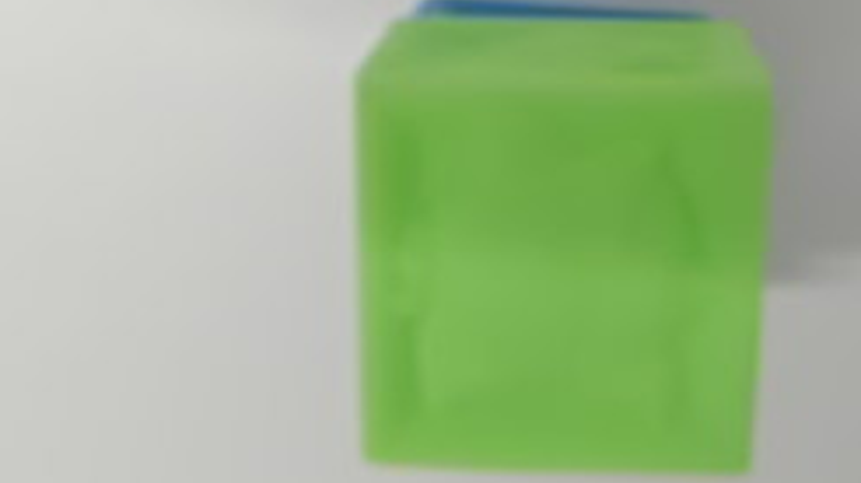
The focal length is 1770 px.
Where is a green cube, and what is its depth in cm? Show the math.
Position in the image: (565, 169)
Edges: (362, 238), (764, 247)
Size in the image = √((764 - 362)² + (247 - 238)²) = 402 px
True size ≈ 5.3 cm
Depth = focal length · true size / size in the image = 1770 · 5.3 / 402 = 23.3 cm
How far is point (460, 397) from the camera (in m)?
0.238
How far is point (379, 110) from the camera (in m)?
0.226
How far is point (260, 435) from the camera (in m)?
0.349
